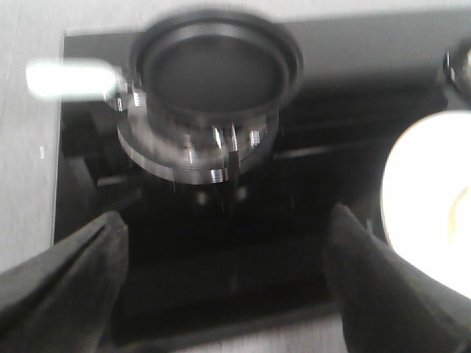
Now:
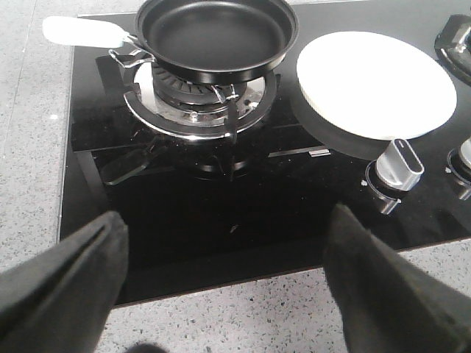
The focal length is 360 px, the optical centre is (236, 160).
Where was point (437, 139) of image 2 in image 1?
hidden
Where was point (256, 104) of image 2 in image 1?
[258, 142]
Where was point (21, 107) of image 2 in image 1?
[6, 143]
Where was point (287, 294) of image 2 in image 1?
out of view
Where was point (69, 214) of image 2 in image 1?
hidden
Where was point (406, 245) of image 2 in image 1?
hidden
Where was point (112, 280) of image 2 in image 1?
on the gripper
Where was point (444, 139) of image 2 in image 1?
hidden
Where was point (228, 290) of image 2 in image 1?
out of view
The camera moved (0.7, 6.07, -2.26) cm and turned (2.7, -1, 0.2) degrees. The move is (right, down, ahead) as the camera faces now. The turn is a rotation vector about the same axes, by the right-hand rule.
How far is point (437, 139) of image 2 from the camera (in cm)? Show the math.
In image 1: hidden, so can't triangulate
Depth: about 40.3 cm
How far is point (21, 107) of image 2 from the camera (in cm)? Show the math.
In image 1: (6, 143)
Lens distortion: small
With the camera's turn undone = (6, 143) rotated by (-2.7, 1, -0.2) degrees = (15, 161)
Disparity in y = 161 - 107 = 54 px
Pixels from centre = 161 - 160 = 1 px
Depth = (focal length * move down - pixels from centre * move ahead) / disparity = (360 * 6.07 - 1 * (-2.26)) / 54 = (2185.2 - (-2.26)) / 54 = 2187.46 / 54 = 40.5 cm
